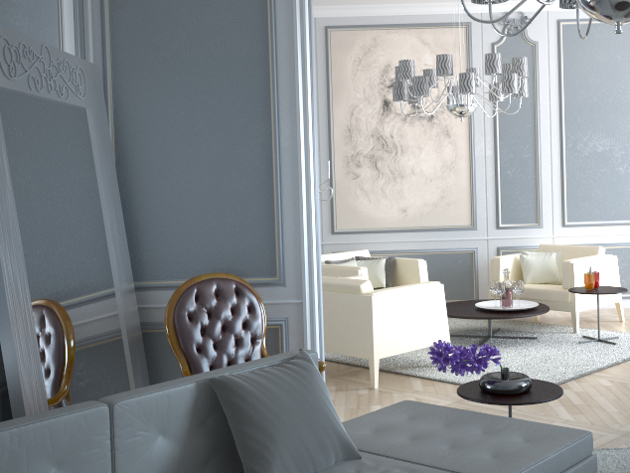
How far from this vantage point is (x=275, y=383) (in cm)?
265

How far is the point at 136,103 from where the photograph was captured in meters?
4.20

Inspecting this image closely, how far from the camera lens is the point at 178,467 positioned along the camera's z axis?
254 centimetres

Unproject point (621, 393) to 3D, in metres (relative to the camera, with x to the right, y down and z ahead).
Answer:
(1.70, 0.87, 4.83)

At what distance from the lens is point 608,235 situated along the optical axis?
7.70 meters

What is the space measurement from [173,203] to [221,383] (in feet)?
5.89

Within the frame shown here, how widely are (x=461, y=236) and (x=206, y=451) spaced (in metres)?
5.45

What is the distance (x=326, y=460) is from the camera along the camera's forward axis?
2.67m

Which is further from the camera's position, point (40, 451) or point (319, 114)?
point (319, 114)

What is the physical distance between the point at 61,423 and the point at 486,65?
4.38m

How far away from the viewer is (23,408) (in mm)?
2770

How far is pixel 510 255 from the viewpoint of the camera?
7.20 metres

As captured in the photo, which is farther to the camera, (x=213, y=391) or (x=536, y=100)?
(x=536, y=100)

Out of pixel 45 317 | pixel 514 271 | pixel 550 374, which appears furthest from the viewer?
pixel 514 271

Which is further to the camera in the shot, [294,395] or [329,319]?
[329,319]

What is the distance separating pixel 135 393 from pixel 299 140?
1.96 metres

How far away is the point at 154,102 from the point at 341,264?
3171mm

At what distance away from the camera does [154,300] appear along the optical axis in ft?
14.0

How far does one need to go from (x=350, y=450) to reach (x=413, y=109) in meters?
5.35

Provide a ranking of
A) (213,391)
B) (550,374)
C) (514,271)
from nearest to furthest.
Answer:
(213,391) → (550,374) → (514,271)

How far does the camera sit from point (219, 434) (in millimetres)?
2643

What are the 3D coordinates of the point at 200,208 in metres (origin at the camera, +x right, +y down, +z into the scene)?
(-0.54, -0.14, 4.22)

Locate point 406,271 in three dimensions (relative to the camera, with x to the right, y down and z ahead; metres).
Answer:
(0.76, 0.29, 7.24)
